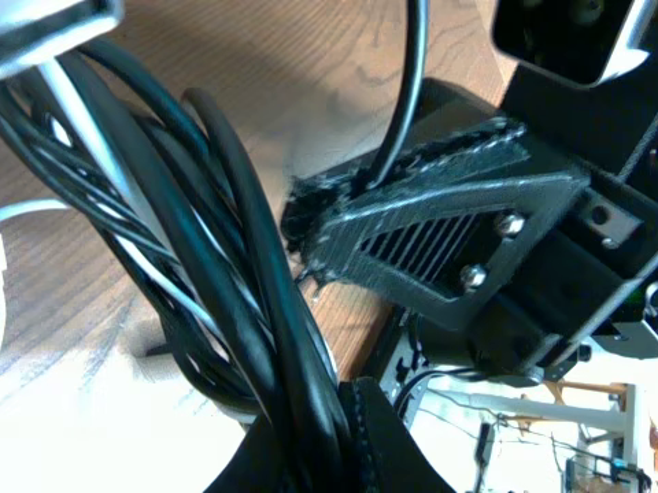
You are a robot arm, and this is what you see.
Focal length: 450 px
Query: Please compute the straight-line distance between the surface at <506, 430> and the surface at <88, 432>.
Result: 90.1in
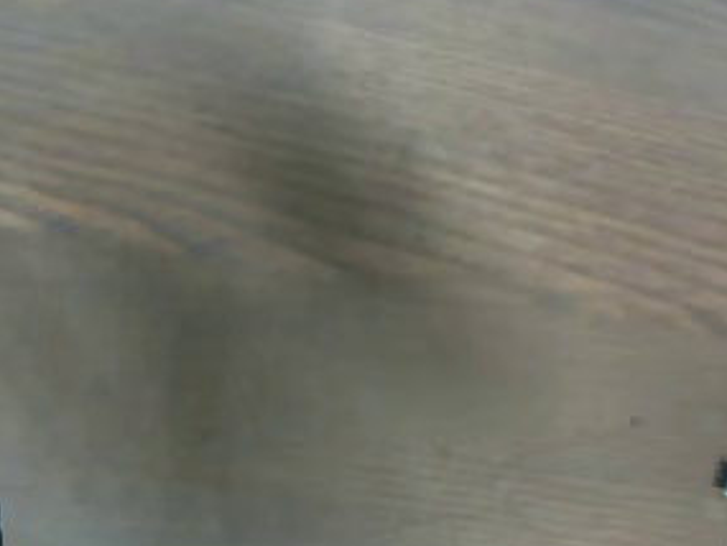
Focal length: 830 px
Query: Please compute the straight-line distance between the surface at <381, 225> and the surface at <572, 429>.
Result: 4.9in
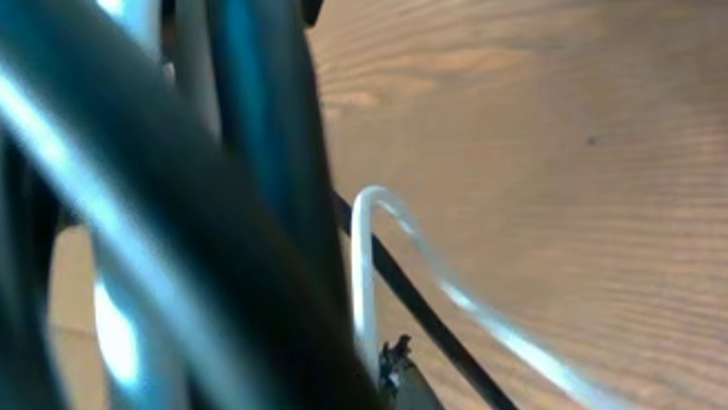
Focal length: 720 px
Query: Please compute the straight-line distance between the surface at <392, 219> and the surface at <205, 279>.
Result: 14.7in
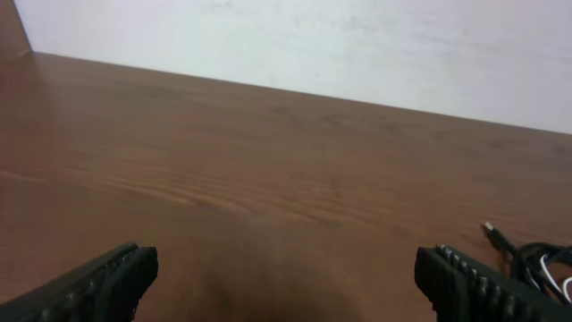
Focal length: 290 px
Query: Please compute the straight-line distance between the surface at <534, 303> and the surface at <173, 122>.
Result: 18.0in
